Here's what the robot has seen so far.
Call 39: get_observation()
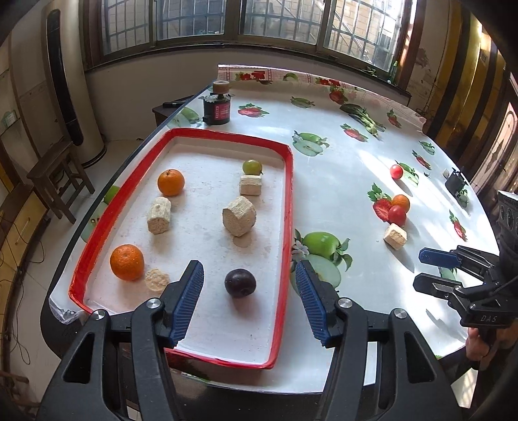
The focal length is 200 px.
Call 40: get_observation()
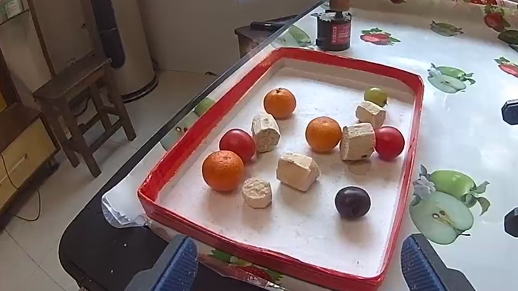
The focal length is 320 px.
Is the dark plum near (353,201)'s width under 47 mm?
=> Yes.
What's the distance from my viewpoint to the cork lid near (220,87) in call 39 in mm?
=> Roughly 332 mm.
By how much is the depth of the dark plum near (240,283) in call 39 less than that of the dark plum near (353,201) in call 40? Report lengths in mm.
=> 77 mm.
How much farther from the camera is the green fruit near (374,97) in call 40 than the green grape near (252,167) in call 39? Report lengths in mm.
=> 91 mm.
